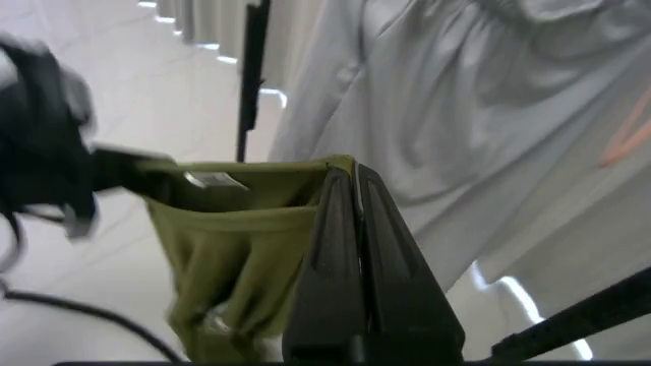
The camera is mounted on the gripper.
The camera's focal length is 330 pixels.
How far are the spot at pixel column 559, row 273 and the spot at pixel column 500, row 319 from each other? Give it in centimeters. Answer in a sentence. In the real scene, the spot at pixel column 559, row 273 and the spot at pixel column 500, row 319 are separated by 24 cm, point to point.
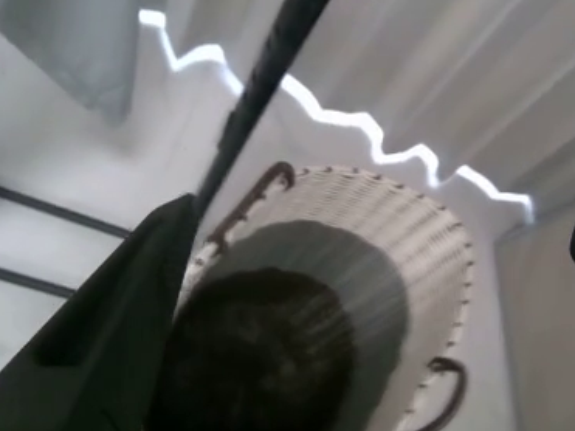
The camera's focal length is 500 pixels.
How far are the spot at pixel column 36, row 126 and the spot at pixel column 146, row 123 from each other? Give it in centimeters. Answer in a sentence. In the real scene, the spot at pixel column 36, row 126 and the spot at pixel column 146, row 123 are separated by 21 cm, point to point.
